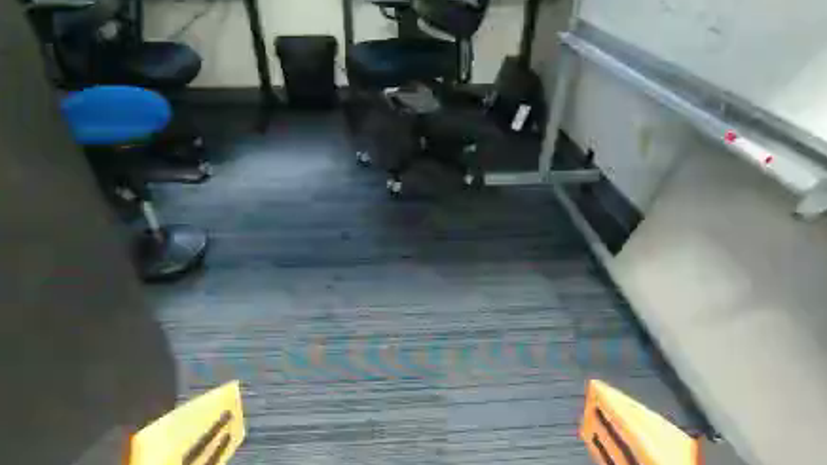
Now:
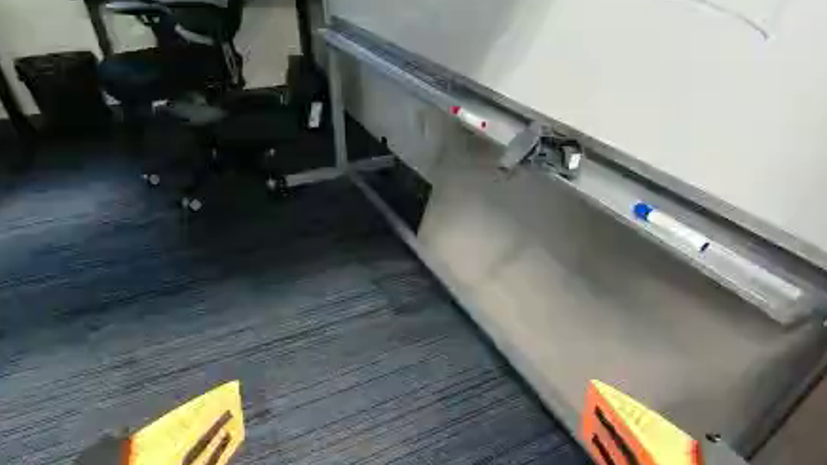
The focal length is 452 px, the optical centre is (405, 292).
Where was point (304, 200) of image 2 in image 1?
[499, 200]
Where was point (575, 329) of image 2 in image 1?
[813, 413]
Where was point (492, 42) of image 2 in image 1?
[804, 69]
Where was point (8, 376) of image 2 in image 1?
[233, 304]
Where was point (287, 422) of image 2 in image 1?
[458, 414]
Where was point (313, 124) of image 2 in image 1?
[516, 126]
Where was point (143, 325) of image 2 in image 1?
[341, 287]
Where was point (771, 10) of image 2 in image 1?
out of view
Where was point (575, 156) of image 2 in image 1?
out of view
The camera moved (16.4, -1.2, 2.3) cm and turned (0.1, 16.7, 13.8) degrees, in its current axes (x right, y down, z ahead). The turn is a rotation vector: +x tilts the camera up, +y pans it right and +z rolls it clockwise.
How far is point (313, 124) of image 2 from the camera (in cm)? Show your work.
In image 1: (516, 126)
Lens distortion: small
Corrected for the turn = (516, 126) rotated by (-0.1, -16.7, -13.8) degrees = (342, 124)
Shift in x = 342 - 313 = 29 px
Pixels from centre = 342 - 405 = -63 px
Depth = (focal length * move right - pixels from centre * move ahead) / shift = (452 * 16.4 - (-63) * 2.3) / 29 = (7412.8 - (-144.9)) / 29 = 7557.7 / 29 = 260.6 cm
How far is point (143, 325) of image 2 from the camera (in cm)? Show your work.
In image 1: (341, 287)
Lens distortion: small
Corrected for the turn = (341, 287) rotated by (-0.1, -16.7, -13.8) degrees = (199, 321)
Shift in x = 199 - 143 = 56 px
Pixels from centre = 199 - 405 = -206 px
Depth = (focal length * move right - pixels from centre * move ahead) / shift = (452 * 16.4 - (-206) * 2.3) / 56 = (7412.8 - (-473.8)) / 56 = 7886.6 / 56 = 140.8 cm
